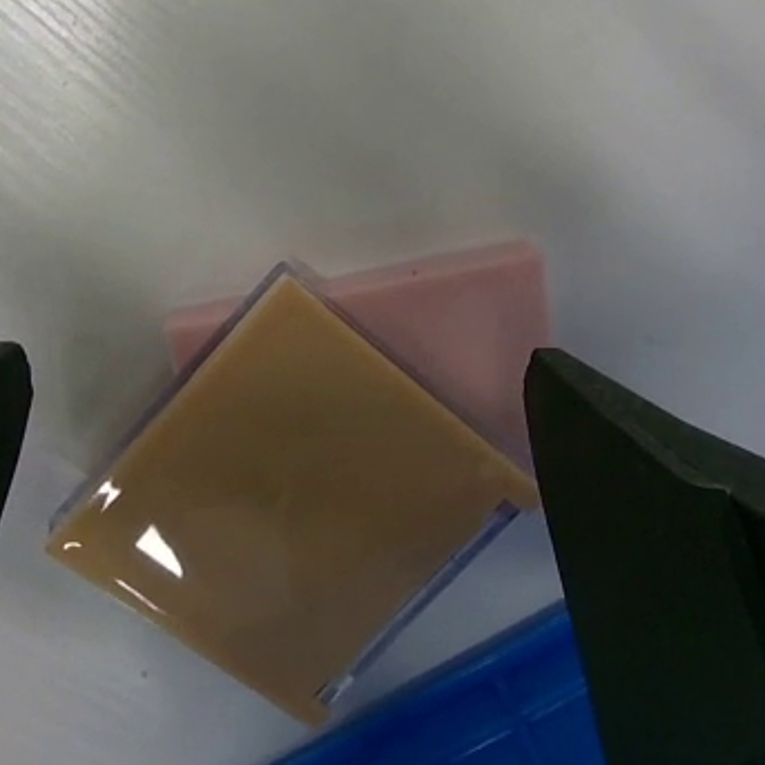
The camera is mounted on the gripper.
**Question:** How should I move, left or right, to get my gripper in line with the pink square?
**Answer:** right

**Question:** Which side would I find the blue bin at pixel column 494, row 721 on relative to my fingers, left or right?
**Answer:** right

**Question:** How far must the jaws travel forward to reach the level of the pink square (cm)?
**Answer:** 2 cm

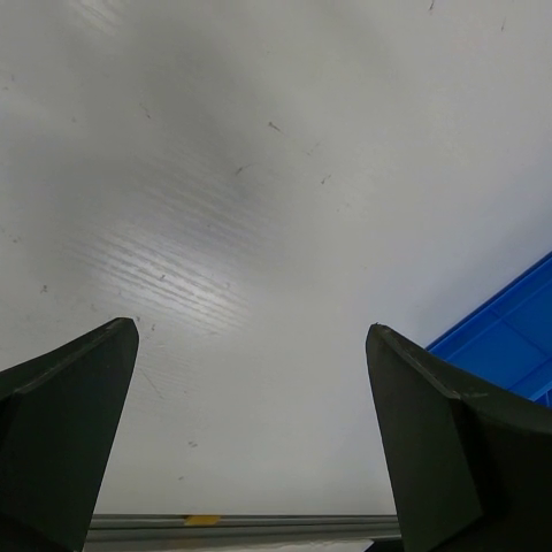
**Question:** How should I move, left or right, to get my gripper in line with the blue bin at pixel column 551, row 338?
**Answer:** right

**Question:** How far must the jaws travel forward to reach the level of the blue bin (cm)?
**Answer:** 11 cm

